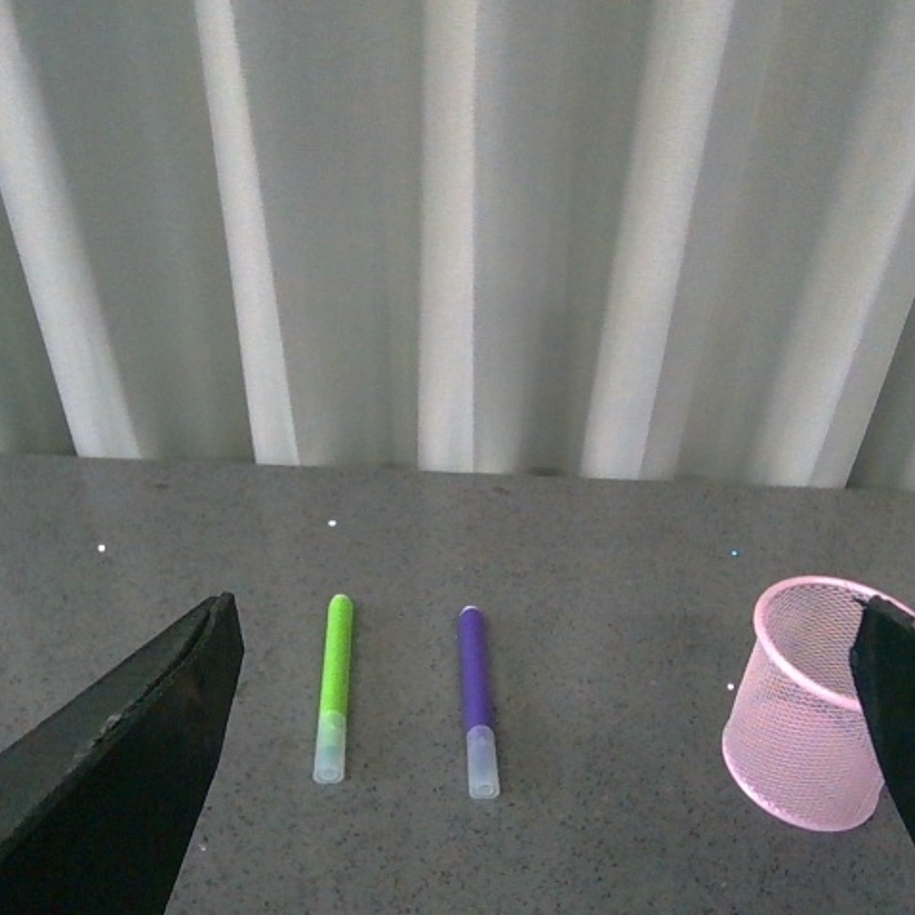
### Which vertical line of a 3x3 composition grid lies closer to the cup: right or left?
right

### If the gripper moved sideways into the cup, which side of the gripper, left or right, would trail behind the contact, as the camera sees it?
left

